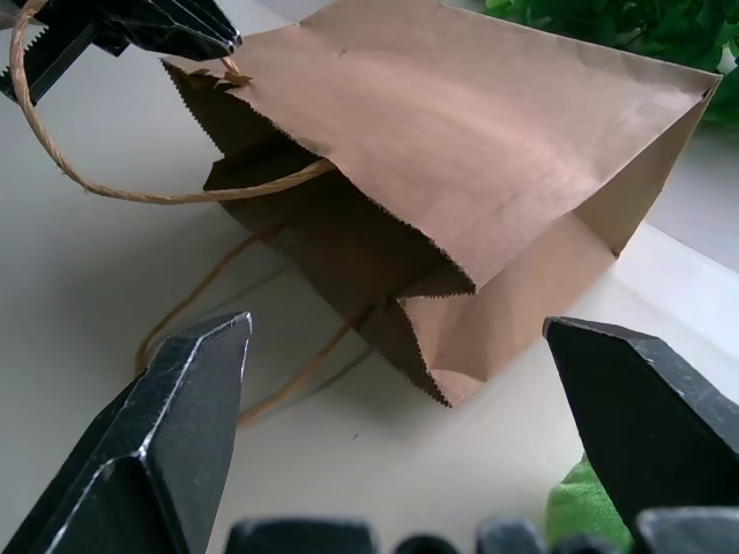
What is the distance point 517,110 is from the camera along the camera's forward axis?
7.01 inches

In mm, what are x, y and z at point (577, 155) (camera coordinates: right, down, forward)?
(75, -43, 158)

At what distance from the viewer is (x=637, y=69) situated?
0.202 metres

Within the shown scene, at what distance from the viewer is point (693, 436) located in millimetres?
62

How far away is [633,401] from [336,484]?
0.124 m

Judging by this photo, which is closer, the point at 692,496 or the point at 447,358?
the point at 692,496

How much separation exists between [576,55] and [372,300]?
0.491ft

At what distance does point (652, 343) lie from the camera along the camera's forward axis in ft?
0.249

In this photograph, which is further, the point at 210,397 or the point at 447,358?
the point at 447,358

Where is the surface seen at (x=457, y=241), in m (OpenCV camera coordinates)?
(0.026, -0.010, 0.126)

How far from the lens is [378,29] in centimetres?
24.8

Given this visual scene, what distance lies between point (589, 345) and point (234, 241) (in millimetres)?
208

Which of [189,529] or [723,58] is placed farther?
[723,58]

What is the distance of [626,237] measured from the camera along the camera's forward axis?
22.9 cm

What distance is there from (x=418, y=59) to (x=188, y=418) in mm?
201

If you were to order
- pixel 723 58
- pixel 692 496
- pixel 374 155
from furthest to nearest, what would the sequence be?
pixel 723 58
pixel 374 155
pixel 692 496

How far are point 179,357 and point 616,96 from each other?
0.652 ft

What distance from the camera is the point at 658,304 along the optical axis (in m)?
0.210

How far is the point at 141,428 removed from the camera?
59 mm

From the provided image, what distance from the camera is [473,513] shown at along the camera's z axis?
15.9cm

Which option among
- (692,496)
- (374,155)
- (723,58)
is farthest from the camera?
(723,58)

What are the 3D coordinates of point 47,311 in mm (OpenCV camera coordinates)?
(-162, 17, 231)

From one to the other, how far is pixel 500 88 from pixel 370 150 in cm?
7.5
